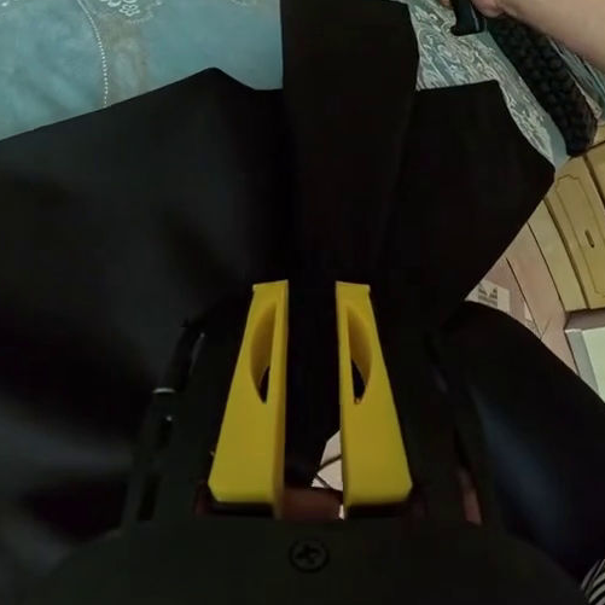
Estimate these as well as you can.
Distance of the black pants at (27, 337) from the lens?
From the viewpoint of this photo, the black pants at (27, 337) is 22.1 centimeters away.

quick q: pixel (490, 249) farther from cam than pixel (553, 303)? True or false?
false

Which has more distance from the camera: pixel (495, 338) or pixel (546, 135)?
Of pixel (546, 135) and pixel (495, 338), the one sitting further away is pixel (546, 135).

